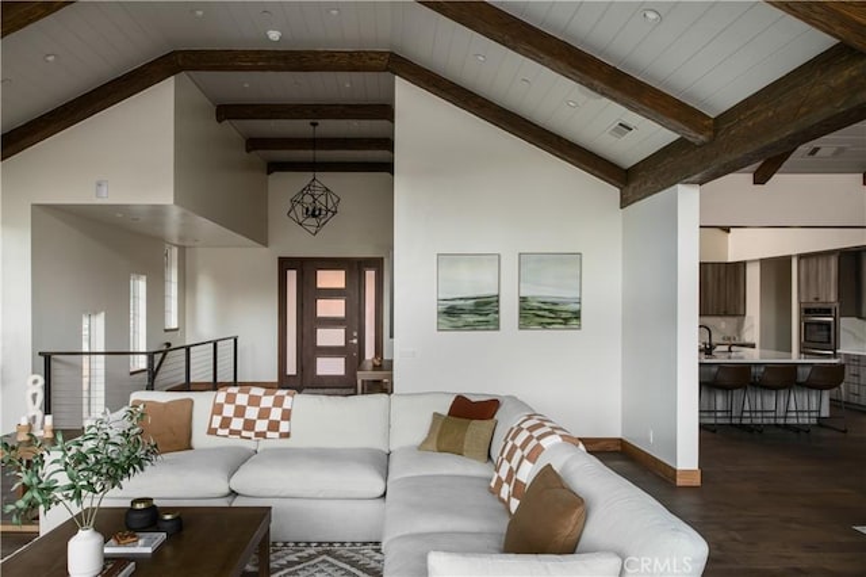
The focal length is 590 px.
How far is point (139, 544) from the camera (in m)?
2.436
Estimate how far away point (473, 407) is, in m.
4.043
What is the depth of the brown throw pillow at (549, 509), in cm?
203.3
